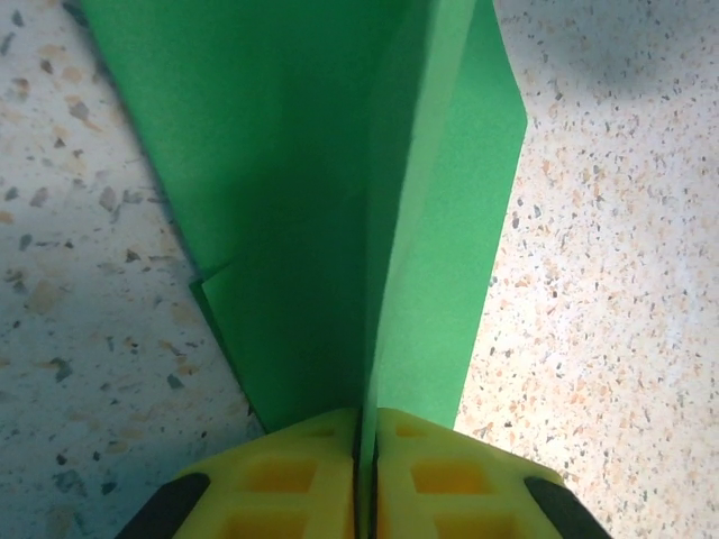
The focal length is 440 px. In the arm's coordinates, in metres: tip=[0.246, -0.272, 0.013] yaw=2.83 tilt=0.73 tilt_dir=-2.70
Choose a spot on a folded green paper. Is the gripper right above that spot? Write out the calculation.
Folded green paper: pixel (292, 202)
Where the gripper would land: (356, 424)
Error right in the picture ≈ -0.016 m
Error up in the picture ≈ 0.046 m
Picture right, in the arm's axes = (cos(yaw), sin(yaw)) = (cos(2.83), sin(2.83)) = (-0.952, 0.307)
Picture up, in the arm's axes = (-sin(yaw), cos(yaw)) = (-0.307, -0.952)
Move = error right * picture right + error up * picture up = -0.016 * (-0.952, 0.307) + 0.046 * (-0.307, -0.952) = (0.001, -0.049) m
Goal = tip + move = (0.246, -0.272) + (0.001, -0.049) = (0.247, -0.321) m
Length of the move = sqrt(0.001^2 + (-0.049)^2) = 0.049 m
Lined up (within 0.02 m)? 0.049 >= 0.02, so no
